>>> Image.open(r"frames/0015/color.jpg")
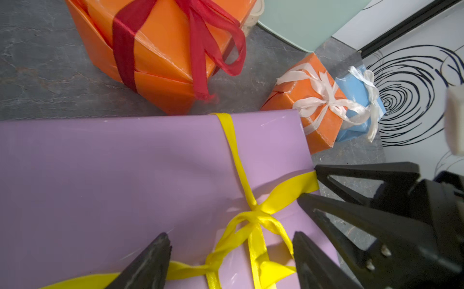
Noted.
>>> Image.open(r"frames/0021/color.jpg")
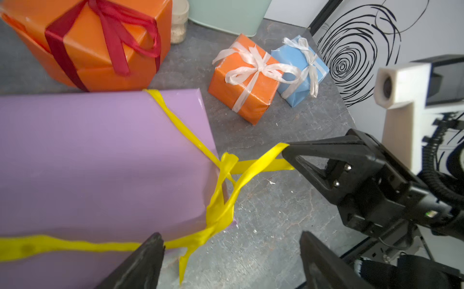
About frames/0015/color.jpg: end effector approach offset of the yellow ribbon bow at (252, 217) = 0.02m
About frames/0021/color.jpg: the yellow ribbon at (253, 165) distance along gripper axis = 0.09m
